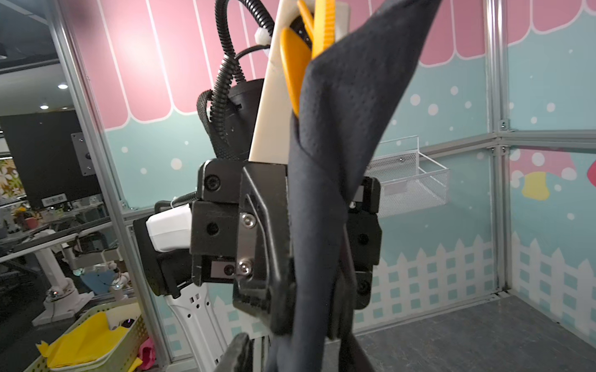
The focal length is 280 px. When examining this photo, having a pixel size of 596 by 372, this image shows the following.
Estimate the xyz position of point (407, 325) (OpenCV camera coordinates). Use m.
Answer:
(0.297, 0.354, 0.753)

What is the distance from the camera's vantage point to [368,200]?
159mm

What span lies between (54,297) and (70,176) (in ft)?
2.078

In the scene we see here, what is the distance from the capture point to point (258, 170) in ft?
0.424

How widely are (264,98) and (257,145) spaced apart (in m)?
0.022

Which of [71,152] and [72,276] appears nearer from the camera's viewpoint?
[71,152]

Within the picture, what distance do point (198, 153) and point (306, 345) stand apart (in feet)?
2.320

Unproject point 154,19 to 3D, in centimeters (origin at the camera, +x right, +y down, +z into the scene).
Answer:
(-33.4, -36.1, 65.5)

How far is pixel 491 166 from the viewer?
80.1 centimetres

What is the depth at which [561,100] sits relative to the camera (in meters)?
0.617

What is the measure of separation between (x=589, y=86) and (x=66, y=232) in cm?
127.3

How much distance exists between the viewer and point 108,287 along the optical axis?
1.115 meters

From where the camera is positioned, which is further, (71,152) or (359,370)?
(71,152)

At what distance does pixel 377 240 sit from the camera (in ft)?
0.519

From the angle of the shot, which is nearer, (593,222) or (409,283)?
(593,222)

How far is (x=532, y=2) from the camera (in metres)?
0.645

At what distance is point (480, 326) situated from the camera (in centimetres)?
70.3

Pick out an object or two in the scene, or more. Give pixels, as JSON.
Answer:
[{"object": "rolled paper napkin", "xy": [326, 169]}, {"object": "utensils", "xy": [294, 67]}]
